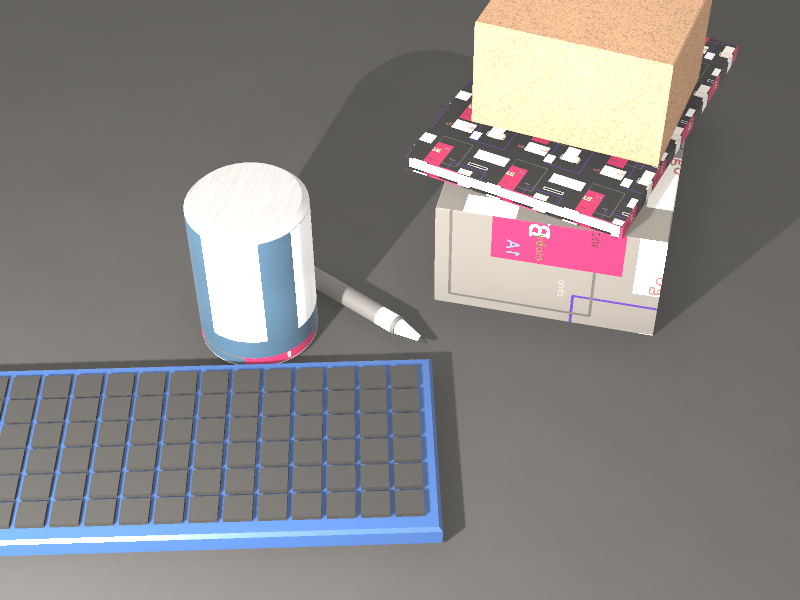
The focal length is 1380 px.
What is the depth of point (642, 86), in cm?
81.9
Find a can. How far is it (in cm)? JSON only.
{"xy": [252, 262], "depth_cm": 79.2}
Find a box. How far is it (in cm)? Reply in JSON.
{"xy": [589, 71], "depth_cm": 82.7}
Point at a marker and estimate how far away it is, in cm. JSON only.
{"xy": [364, 306], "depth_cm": 88.1}
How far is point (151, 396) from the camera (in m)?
0.82
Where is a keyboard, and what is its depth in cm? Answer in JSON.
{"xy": [218, 457], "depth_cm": 78.6}
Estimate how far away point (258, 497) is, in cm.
76.5
